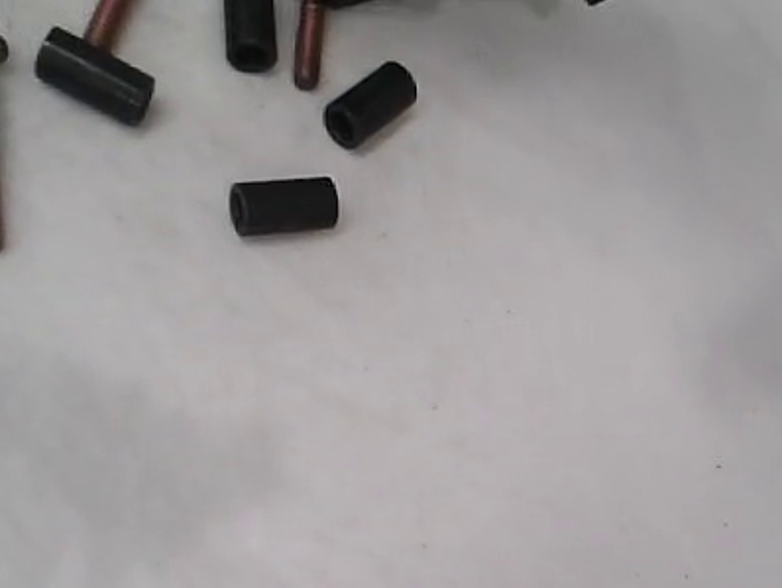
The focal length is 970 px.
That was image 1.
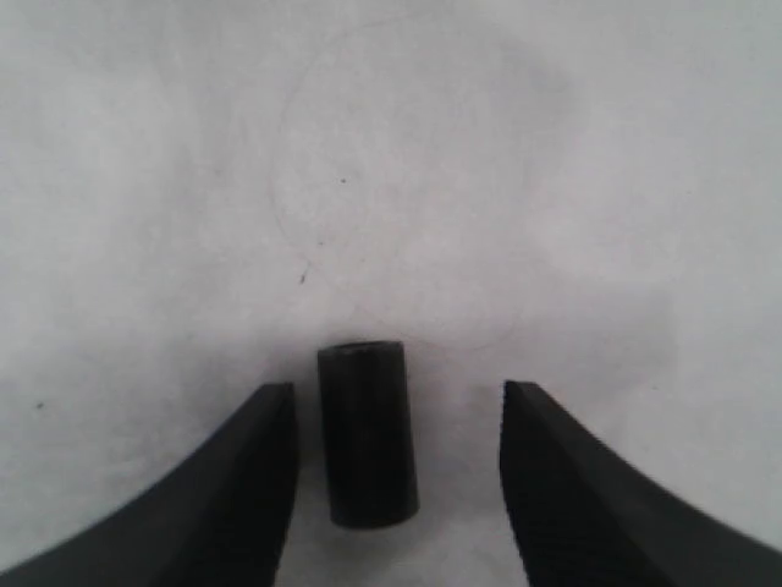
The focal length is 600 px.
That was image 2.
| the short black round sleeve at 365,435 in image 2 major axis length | 0.03 meters |
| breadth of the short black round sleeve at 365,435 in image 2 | 0.02 meters |
